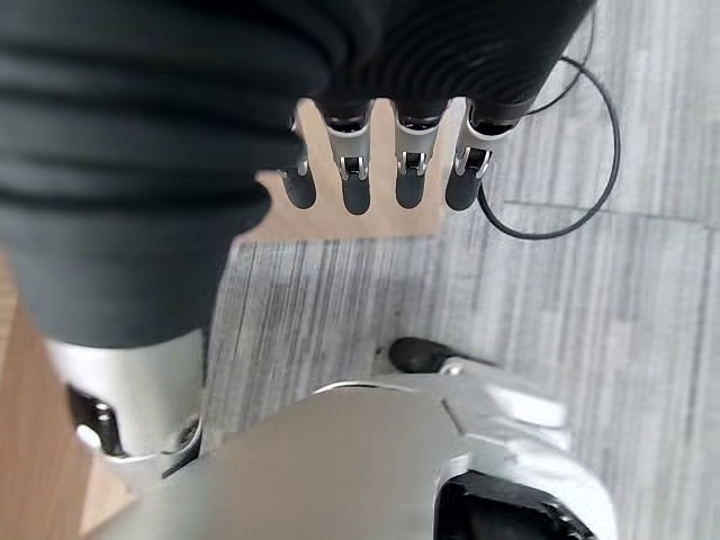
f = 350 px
- Check whether the distance from the camera to the surface at column 628, row 172 exceeds 100 cm.
- No
- Please estimate how far the surface at column 167, row 266 lies from the surface at column 633, row 132.
- Around 77.6 cm
- I need to know if the surface at column 78, row 392 is closer than 20 cm to the camera.
- Yes
